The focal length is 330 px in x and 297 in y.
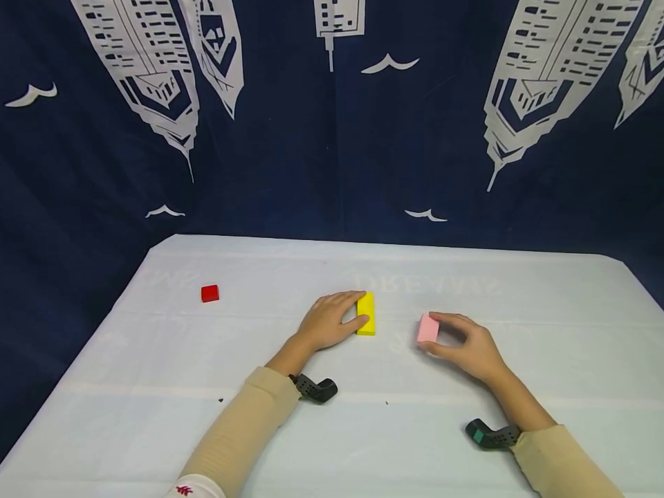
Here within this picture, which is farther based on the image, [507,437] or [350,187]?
[350,187]

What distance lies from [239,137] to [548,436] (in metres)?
0.633

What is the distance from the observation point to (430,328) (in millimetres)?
534

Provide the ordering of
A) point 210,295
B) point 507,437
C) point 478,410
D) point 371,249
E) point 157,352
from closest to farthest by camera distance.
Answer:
point 507,437 → point 478,410 → point 157,352 → point 210,295 → point 371,249

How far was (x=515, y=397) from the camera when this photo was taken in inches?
17.07

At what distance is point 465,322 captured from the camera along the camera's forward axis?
0.501 meters

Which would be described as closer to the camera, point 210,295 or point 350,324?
point 350,324

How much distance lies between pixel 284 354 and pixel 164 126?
0.471m

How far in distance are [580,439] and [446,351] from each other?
0.189 m

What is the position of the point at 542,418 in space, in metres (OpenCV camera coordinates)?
(0.261, 0.234, 0.413)

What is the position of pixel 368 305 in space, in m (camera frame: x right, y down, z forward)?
(0.065, 0.114, 0.596)

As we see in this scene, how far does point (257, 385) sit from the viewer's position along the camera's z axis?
43.8 centimetres

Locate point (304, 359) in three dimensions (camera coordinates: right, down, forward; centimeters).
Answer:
(-4.1, 18.2, 48.7)

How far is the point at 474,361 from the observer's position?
465mm

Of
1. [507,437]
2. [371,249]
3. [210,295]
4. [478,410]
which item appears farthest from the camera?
[371,249]

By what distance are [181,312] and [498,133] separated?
2.080 ft

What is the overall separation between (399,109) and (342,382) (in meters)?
0.467

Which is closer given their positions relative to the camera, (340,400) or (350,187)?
(340,400)

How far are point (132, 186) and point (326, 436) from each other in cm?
57.8

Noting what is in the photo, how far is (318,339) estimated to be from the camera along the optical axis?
51.2cm

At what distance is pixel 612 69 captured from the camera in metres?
0.419

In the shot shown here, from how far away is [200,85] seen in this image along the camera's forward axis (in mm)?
494

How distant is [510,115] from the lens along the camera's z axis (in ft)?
1.621
